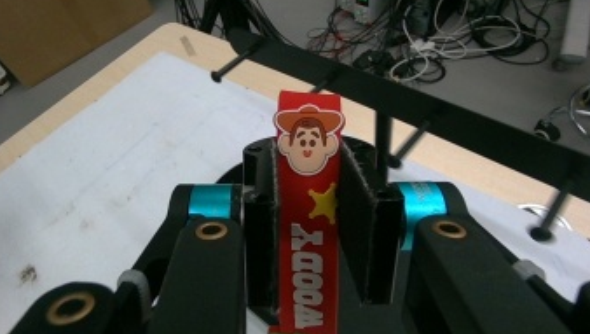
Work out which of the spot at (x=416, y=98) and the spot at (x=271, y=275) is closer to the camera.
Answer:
The nearer one is the spot at (x=271, y=275).
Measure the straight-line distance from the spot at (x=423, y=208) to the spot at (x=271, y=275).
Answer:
Roughly 1.3 in in a straight line.
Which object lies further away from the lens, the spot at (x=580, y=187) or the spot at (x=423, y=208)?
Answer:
The spot at (x=580, y=187) is more distant.
